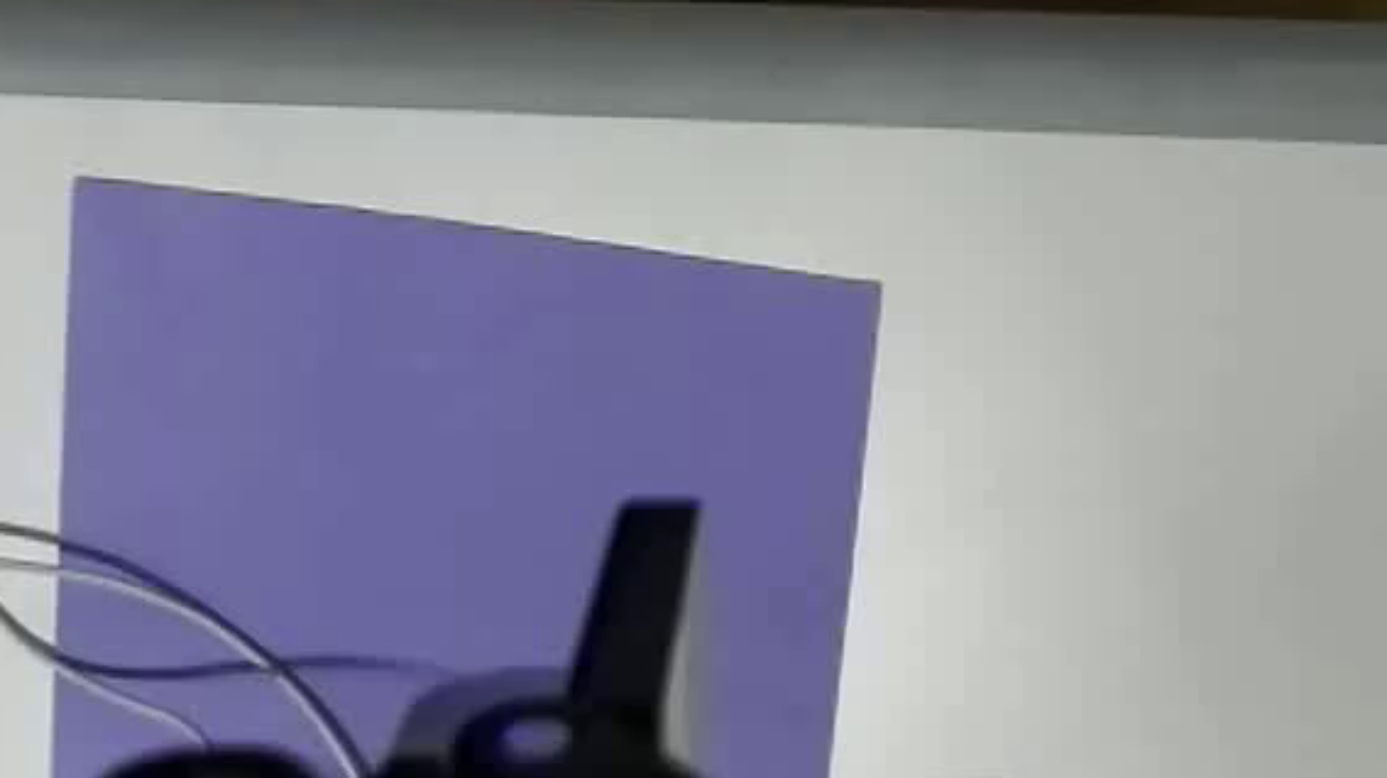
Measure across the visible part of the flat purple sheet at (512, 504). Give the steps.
Actual size ≈ 26.0 cm
Opposite edges: (62, 453), (854, 544)
Size in pixels = √((854 - 62)² + (544 - 453)²) = 797 px
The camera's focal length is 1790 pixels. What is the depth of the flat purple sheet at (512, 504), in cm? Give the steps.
Distance from the camera = focal length × actual size / size in pixels = 1790 × 26.0 / 797 = 58.4 cm
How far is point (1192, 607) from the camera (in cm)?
55.3
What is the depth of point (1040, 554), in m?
0.556
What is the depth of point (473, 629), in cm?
57.9
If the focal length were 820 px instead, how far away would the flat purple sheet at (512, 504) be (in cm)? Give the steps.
Distance from the camera = focal length × actual size / size in pixels = 820 × 26.0 / 797 = 26.8 cm
